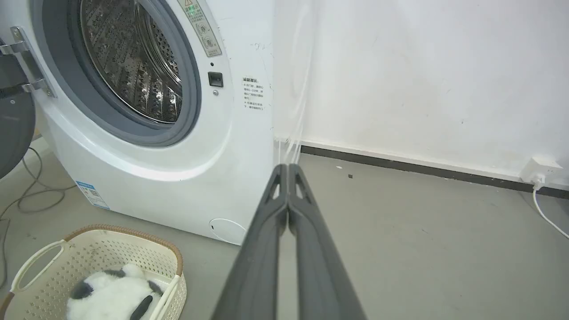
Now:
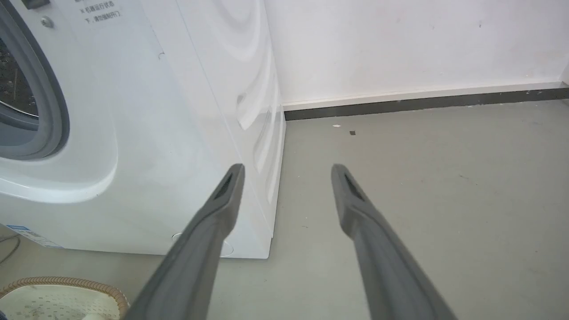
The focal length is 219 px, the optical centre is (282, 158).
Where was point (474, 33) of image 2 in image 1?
[457, 127]
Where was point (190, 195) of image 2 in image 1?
[243, 195]
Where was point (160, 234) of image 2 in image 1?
[203, 216]
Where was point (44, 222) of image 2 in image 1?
[115, 186]
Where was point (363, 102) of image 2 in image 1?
[364, 154]
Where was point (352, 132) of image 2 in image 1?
[350, 175]
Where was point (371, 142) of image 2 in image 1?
[363, 187]
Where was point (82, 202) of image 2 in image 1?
[164, 181]
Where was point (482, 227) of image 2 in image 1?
[428, 269]
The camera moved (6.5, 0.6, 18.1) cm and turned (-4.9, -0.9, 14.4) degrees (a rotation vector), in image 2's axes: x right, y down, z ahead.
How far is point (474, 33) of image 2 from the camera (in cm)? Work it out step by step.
In image 1: (457, 127)
Lens distortion: too large to triangulate
Depth ≈ 56.9 cm
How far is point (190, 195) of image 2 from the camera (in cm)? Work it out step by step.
In image 1: (243, 195)
Lens distortion: small
With the camera's turn undone = (243, 195) rotated by (4.9, 0.9, -14.4) degrees = (255, 184)
Parallax in x = 255 − 190 = 65 px
Pixels from centre = 255 − 282 = -27 px
Depth = (focal length × move right − pixels from centre × move ahead) ÷ parallax = (219 × 6.5 − (-27) × 18.1) ÷ 65 = (1423.5 − (-488.7)) ÷ 65 = 1912.2 ÷ 65 = 29.4 cm
